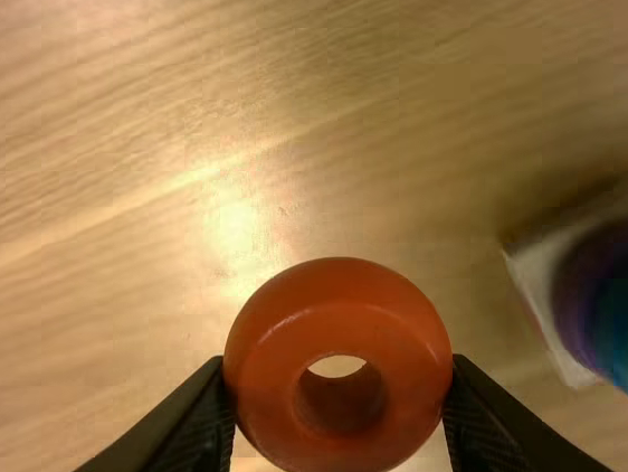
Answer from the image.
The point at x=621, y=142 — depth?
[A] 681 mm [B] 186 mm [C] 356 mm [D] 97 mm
B
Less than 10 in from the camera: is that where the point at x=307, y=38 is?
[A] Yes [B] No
A
